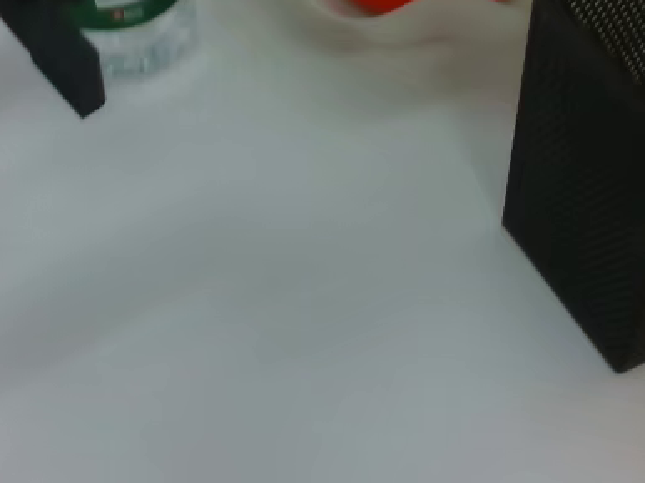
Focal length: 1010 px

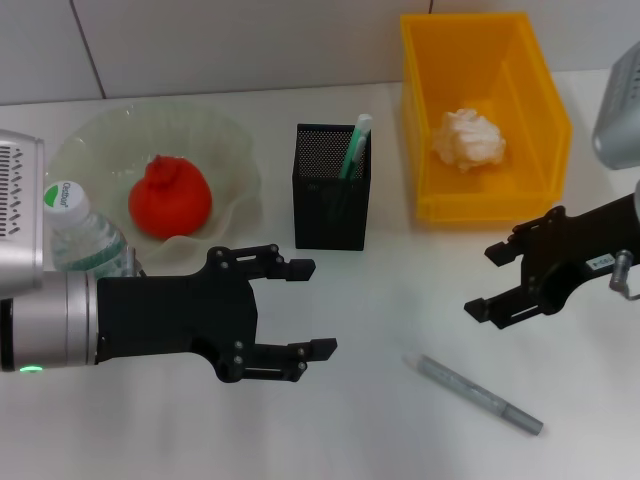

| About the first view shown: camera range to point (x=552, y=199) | 31.6 centimetres. |
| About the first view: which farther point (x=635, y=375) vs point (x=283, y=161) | Point (x=283, y=161). |
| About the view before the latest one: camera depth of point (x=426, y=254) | 35.8 centimetres. |
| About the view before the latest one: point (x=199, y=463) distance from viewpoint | 31.5 centimetres. |
